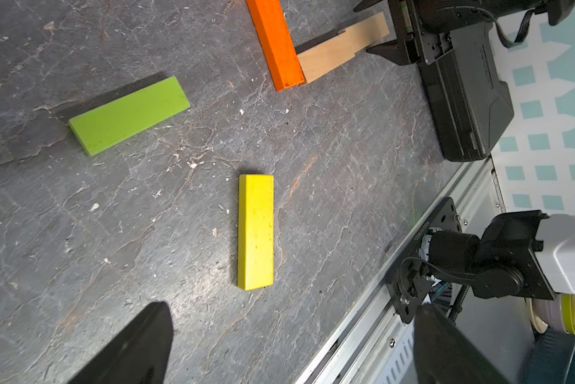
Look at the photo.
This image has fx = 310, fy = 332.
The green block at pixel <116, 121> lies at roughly 204mm from the camera.
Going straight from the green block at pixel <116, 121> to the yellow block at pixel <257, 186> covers 117mm.
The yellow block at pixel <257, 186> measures 31mm across.
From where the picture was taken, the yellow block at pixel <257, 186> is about 266mm away.
